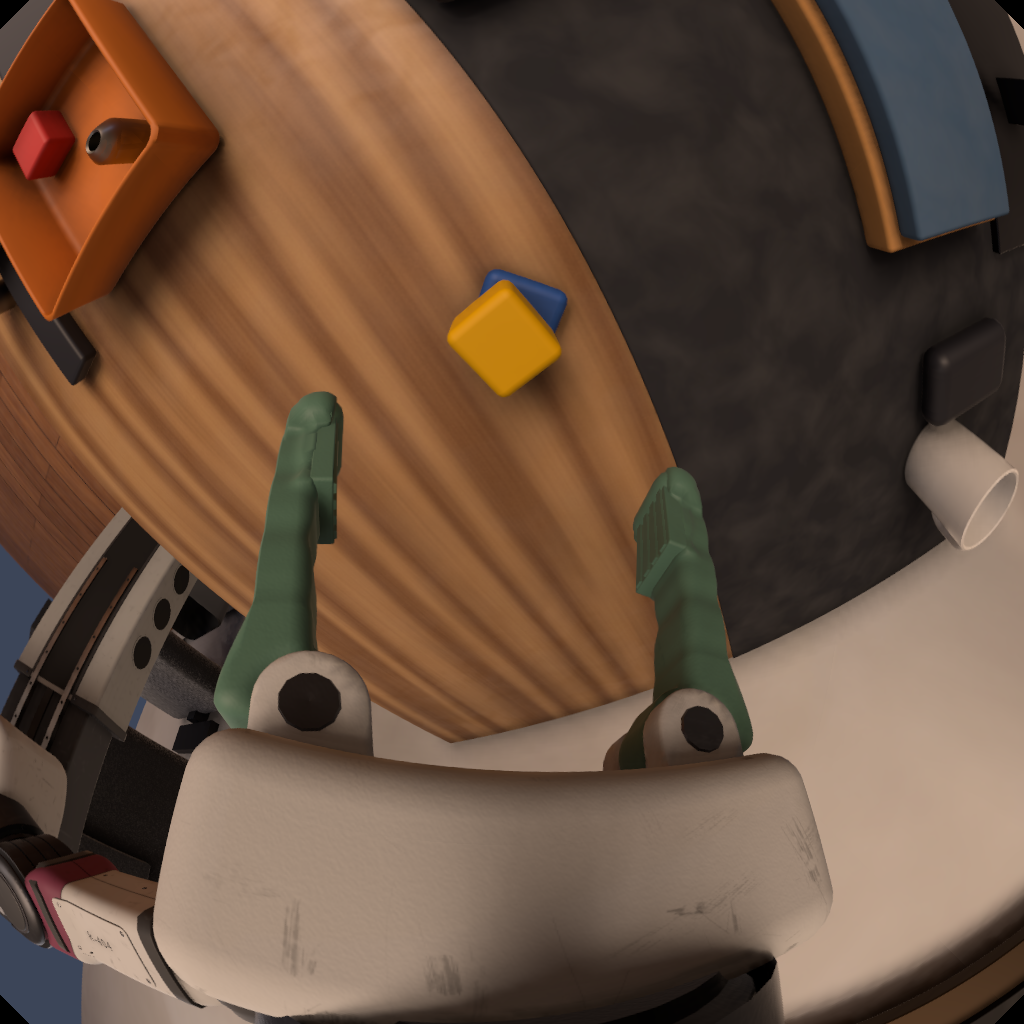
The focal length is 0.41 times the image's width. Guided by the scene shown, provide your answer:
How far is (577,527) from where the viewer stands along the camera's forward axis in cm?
31.3

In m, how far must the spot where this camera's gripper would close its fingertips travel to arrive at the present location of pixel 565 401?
0.130

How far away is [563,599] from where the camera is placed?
1.198ft

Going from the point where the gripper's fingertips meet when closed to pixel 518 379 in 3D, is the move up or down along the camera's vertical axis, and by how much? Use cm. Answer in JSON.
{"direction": "up", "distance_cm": 4.5}

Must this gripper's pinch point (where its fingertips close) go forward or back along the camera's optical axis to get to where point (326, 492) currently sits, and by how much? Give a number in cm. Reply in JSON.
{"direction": "back", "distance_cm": 4.2}

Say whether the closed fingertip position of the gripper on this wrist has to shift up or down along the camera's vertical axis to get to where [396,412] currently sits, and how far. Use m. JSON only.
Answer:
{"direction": "up", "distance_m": 0.046}

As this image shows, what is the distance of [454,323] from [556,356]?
0.164 ft

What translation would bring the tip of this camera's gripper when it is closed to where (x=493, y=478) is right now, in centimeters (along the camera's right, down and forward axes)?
(-0.9, -0.7, 14.8)

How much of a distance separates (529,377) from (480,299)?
0.045 m

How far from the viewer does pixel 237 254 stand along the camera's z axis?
0.175m

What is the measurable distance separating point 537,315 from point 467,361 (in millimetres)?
40

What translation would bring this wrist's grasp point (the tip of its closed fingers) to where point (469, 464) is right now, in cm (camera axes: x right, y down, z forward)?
(-2.4, -1.6, 14.0)

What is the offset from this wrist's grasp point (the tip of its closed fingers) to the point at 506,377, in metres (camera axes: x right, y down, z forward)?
(0.001, -0.046, 0.051)

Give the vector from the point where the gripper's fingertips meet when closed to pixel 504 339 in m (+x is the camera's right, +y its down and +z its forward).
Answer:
(0.000, -0.060, 0.039)

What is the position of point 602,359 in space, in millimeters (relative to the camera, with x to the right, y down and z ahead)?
(53, -89, 233)

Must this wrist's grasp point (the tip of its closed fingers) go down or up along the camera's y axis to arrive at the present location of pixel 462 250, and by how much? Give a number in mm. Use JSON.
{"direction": "up", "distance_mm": 121}

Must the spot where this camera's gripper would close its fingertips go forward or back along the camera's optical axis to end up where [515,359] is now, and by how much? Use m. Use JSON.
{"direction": "forward", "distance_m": 0.045}

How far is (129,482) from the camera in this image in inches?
10.41

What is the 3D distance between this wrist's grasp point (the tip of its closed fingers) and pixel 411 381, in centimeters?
13.1

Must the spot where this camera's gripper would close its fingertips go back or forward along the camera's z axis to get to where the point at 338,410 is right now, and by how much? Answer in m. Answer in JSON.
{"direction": "back", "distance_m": 0.022}
